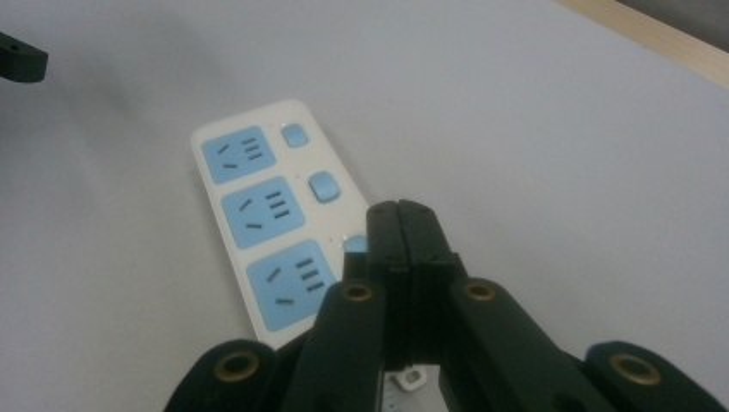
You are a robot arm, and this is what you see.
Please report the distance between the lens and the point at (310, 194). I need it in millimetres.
192 millimetres

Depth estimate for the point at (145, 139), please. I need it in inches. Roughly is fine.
10 inches

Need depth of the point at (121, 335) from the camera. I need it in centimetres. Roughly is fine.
18 centimetres

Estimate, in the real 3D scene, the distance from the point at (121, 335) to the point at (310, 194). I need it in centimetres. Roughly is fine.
11 centimetres

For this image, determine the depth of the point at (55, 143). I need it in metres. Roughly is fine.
0.25 metres

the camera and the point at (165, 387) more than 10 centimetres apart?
yep

